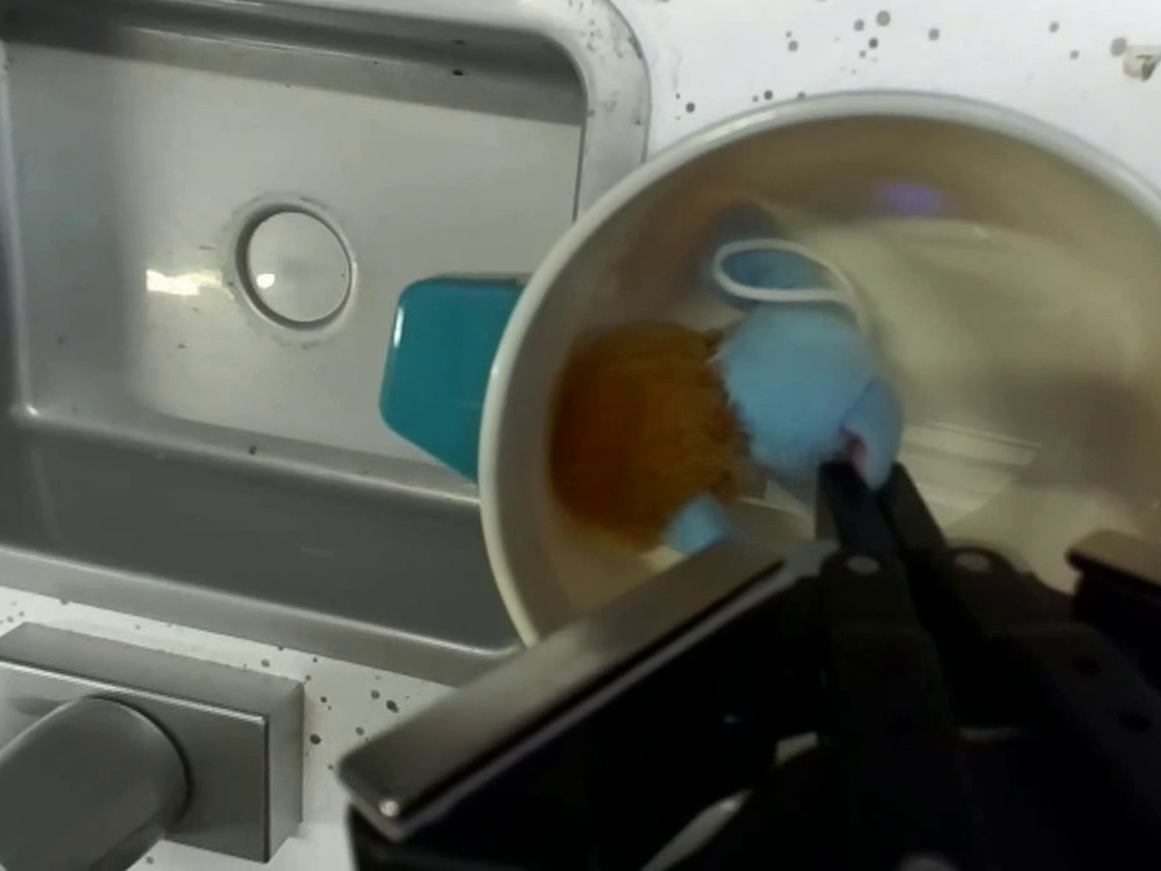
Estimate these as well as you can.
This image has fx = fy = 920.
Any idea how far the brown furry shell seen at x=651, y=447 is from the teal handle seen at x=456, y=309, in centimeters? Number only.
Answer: 4.3
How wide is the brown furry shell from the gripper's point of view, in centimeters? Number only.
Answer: 3.6
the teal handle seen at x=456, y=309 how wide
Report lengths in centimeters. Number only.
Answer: 1.8
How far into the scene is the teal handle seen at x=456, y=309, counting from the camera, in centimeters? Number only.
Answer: 15.5
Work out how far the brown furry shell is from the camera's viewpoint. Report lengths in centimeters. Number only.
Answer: 17.1
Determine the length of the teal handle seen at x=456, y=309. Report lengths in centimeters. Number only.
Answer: 3.1
